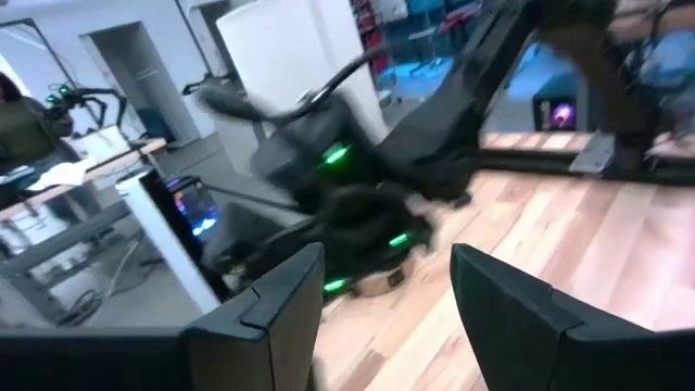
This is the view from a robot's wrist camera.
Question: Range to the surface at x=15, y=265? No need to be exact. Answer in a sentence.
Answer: The camera is separated from the surface at x=15, y=265 by 2.2m.

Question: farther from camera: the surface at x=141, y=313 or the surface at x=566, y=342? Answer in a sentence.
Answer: In terms of distance to the camera, between the surface at x=141, y=313 and the surface at x=566, y=342 the larger belongs to the surface at x=141, y=313.

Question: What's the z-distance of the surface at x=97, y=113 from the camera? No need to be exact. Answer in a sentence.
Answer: The camera is separated from the surface at x=97, y=113 by 2.6m.

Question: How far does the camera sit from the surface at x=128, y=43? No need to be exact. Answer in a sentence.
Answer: In this image, the depth of the surface at x=128, y=43 is roughly 4.3m.

